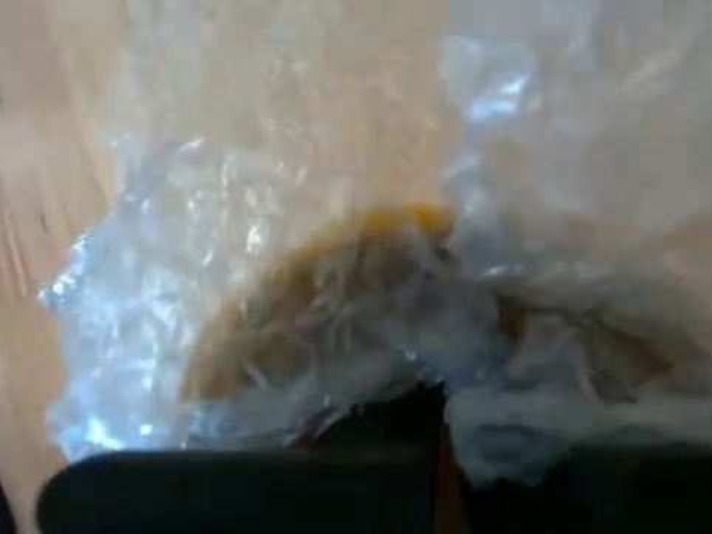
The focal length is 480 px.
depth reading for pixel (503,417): 6 centimeters
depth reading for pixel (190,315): 18 centimeters
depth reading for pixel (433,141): 15 centimeters
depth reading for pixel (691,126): 13 centimeters
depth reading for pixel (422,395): 7 centimeters
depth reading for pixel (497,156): 14 centimeters
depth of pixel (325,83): 16 centimeters
